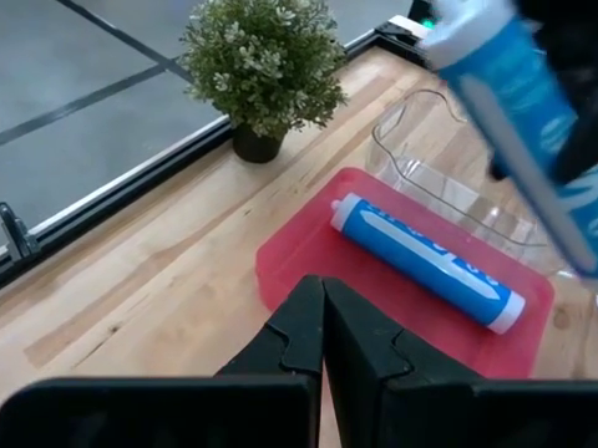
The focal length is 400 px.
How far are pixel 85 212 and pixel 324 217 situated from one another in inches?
10.67

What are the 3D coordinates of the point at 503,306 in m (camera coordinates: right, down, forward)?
(0.208, 0.084, 0.412)

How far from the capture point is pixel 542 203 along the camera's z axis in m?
0.26

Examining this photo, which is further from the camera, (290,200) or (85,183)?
(85,183)

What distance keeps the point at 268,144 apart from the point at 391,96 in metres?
0.31

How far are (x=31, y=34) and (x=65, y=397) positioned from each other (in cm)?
275.2

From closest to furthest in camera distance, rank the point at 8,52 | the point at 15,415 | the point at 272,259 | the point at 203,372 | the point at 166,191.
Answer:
the point at 15,415, the point at 203,372, the point at 272,259, the point at 166,191, the point at 8,52

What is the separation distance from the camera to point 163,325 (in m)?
0.39

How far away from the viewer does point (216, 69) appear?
0.42 metres

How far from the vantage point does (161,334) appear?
0.38 meters

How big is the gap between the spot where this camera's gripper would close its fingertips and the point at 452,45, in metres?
0.17

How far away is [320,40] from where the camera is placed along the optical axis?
432 millimetres

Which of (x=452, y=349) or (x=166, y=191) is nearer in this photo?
(x=452, y=349)

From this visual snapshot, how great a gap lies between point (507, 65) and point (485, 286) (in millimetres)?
267

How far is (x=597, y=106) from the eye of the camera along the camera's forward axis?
226mm

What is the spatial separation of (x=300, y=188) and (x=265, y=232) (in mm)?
91

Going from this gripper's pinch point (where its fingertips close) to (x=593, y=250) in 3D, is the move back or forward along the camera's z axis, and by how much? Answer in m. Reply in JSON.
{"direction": "forward", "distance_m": 0.159}

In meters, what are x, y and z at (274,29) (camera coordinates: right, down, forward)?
(-0.024, -0.195, 0.402)

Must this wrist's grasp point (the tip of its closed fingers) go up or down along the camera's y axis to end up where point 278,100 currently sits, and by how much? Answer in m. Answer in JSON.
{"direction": "up", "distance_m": 0.153}

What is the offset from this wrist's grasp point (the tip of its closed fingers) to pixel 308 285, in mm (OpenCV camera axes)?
(-6, -5, -11)

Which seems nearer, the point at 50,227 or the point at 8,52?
the point at 50,227

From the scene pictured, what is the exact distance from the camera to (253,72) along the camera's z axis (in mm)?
412

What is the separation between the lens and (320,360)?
0.216 ft

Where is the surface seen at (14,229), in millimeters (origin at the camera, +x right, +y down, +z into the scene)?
(-283, 6, 392)

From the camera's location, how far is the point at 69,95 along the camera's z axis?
1.87m

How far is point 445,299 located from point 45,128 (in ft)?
6.05

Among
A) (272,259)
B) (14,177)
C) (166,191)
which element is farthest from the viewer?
(14,177)
